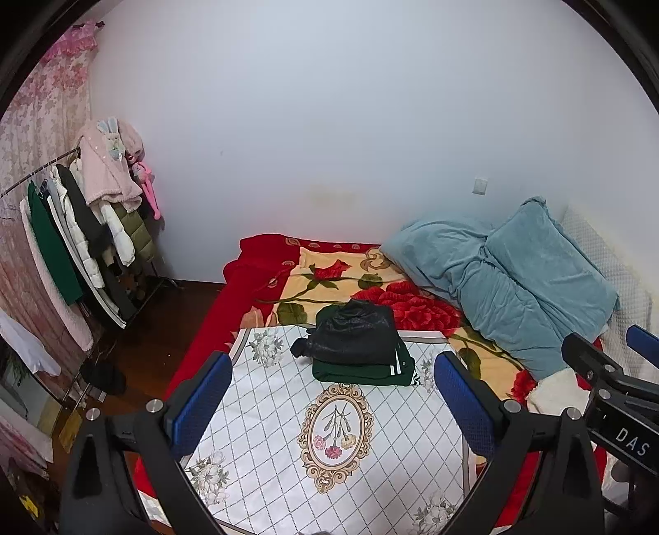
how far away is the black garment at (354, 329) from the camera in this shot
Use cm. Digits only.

80.6

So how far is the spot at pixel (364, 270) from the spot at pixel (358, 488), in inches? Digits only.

36.5

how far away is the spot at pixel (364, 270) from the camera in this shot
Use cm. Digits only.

119.4

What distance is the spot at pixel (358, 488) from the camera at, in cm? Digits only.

47.2

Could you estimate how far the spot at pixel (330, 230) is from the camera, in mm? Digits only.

1353

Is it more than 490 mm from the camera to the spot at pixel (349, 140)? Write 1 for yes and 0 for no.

1

